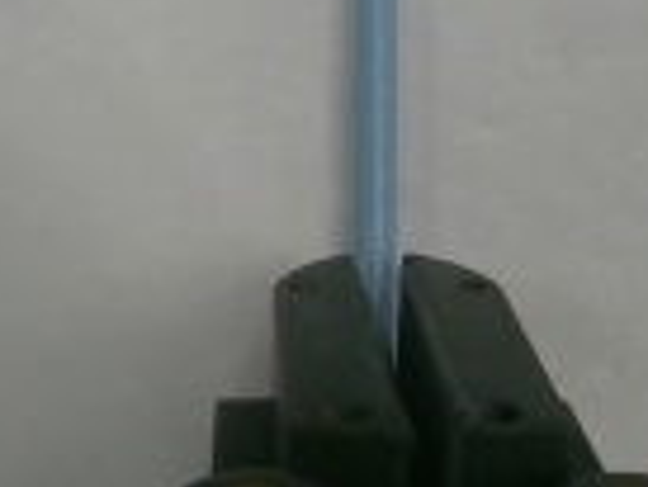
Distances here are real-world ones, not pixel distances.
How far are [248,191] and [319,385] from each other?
46 millimetres

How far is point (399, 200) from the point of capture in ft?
0.389

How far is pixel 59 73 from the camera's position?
0.122 metres

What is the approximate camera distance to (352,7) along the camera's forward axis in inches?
4.85

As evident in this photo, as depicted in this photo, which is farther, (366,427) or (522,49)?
(522,49)

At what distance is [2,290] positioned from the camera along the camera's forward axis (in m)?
0.117

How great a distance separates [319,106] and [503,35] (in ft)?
0.075

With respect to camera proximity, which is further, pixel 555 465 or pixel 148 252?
pixel 148 252

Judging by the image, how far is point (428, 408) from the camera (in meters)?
0.080

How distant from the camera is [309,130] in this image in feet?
0.395

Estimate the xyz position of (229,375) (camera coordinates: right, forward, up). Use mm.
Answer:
(-11, 115, -15)

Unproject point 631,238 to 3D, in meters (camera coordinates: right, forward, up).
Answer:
(0.034, 0.117, 0.000)

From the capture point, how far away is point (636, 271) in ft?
0.383

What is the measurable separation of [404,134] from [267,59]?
0.018 m

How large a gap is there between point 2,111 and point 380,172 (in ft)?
0.148

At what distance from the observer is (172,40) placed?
0.123 m
